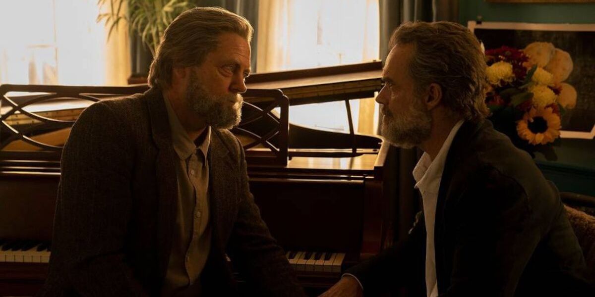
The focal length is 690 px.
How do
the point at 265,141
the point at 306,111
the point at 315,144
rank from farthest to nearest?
1. the point at 306,111
2. the point at 315,144
3. the point at 265,141

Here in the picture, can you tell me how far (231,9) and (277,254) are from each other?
2.91 metres

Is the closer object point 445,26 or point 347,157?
point 445,26

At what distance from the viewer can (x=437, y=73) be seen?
178 centimetres

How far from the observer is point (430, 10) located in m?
4.19

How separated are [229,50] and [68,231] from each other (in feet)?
2.34

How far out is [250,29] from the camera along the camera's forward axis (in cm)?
221

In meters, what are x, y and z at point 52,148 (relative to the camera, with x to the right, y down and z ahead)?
(-0.91, 0.00, 2.58)

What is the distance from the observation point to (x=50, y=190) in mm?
2625

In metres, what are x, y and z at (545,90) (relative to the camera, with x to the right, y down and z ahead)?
(1.04, -0.24, 2.89)

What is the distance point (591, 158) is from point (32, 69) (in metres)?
3.43

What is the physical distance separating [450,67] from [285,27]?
3023 millimetres

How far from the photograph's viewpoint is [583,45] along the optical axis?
3.80 m

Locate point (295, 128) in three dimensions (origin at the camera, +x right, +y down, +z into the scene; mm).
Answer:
(-9, -100, 3438)

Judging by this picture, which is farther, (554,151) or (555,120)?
(554,151)

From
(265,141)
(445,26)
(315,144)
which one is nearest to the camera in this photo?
(445,26)

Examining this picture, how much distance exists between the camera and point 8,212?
264 cm

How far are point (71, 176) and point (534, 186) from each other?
120cm

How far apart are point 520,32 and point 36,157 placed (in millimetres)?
2691

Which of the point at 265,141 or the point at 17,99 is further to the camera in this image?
the point at 17,99

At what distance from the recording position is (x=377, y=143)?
3326 mm

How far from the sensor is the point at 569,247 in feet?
5.36

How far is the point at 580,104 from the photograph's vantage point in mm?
3811
